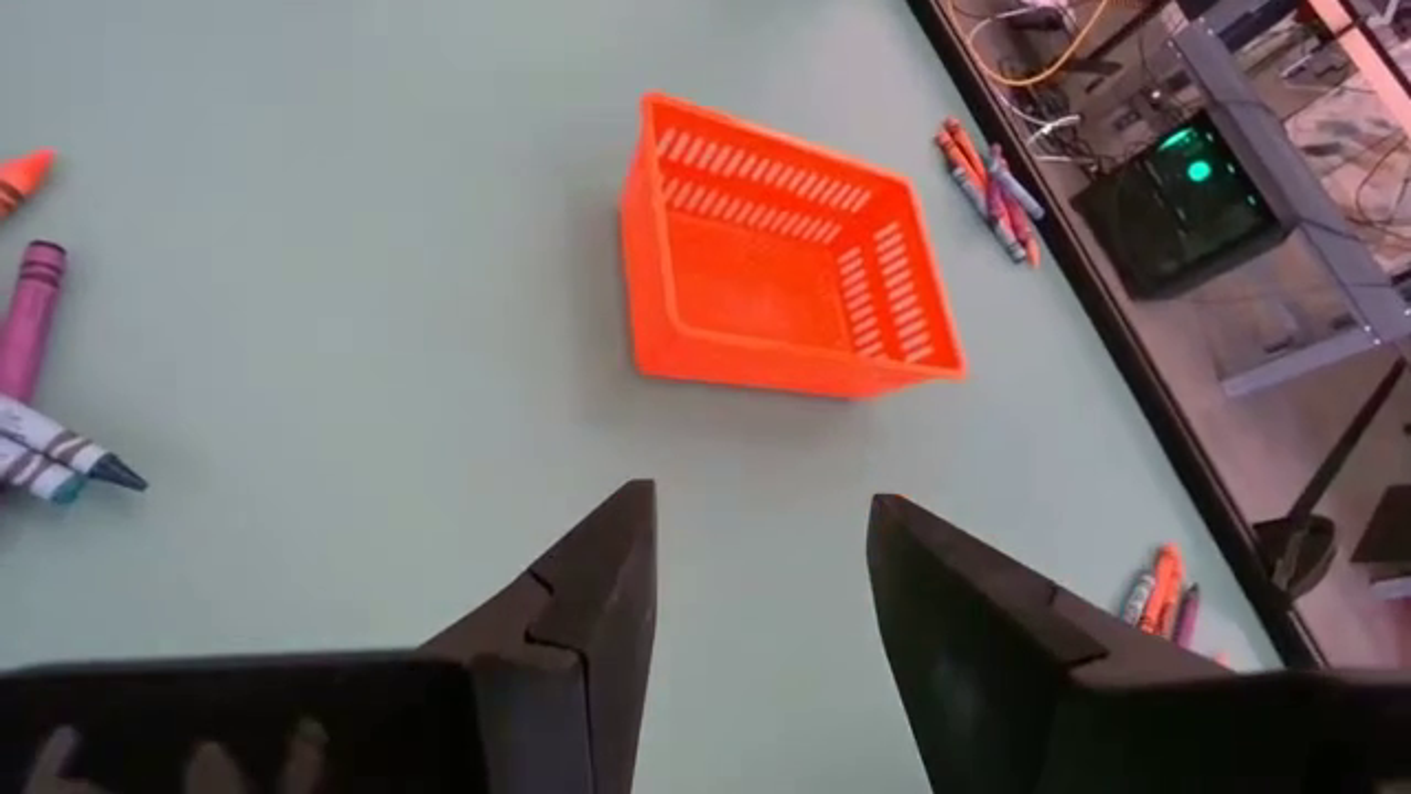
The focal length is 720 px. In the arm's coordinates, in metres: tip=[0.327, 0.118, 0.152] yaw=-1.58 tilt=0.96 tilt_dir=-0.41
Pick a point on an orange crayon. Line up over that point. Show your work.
Orange crayon: pixel (23, 173)
Going straight down, the gripper lands at: (508, 657)
Gap right in the picture ≈ -0.163 m
Gap up in the picture ≈ 0.122 m
Picture right, in the arm's axes = (cos(yaw), sin(yaw)) = (cos(-1.58), sin(-1.58)) = (-0.009, -1.000)
Picture up, in the arm's axes = (-sin(yaw), cos(yaw)) = (1.000, -0.009)
Move = gap right × picture right + gap up × picture up = -0.163 × (-0.009, -1.000) + 0.122 × (1.000, -0.009) = (0.123, 0.162) m
New position = tip + move = (0.327, 0.118) + (0.123, 0.162) = (0.450, 0.280) m
Length of the move = √(0.123² + 0.162²) = 0.203 m
Lined up before the move (within 0.02 m)? 0.203 ≥ 0.02, so no
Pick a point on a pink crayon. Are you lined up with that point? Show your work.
Pink crayon: pixel (47, 261)
Going straight down, the gripper lands at: (508, 657)
Gap right in the picture ≈ -0.149 m
Gap up in the picture ≈ 0.095 m
Picture right, in the arm's axes = (cos(yaw), sin(yaw)) = (cos(-1.58), sin(-1.58)) = (-0.009, -1.000)
Picture up, in the arm's axes = (-sin(yaw), cos(yaw)) = (1.000, -0.009)
Move = gap right × picture right + gap up × picture up = -0.149 × (-0.009, -1.000) + 0.095 × (1.000, -0.009) = (0.096, 0.148) m
New position = tip + move = (0.327, 0.118) + (0.096, 0.148) = (0.423, 0.266) m
Length of the move = √(0.096² + 0.148²) = 0.176 m
Lined up (within 0.02 m)? 0.176 ≥ 0.02, so no
